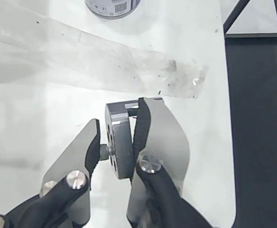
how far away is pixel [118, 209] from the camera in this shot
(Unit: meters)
The camera sees pixel [118, 209] at a depth of 0.209 m.

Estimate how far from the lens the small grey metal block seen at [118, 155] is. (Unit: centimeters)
In camera coordinates, the small grey metal block seen at [118, 155] has a depth of 12.1 cm.

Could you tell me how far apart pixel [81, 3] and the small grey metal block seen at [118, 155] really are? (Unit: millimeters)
Straight-line distance, pixel [81, 3] to the small grey metal block seen at [118, 155]: 195 mm.

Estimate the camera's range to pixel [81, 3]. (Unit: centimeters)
The estimated depth of pixel [81, 3] from the camera is 23.7 cm.

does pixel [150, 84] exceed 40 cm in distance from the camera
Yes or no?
no

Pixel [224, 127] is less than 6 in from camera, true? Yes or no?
no

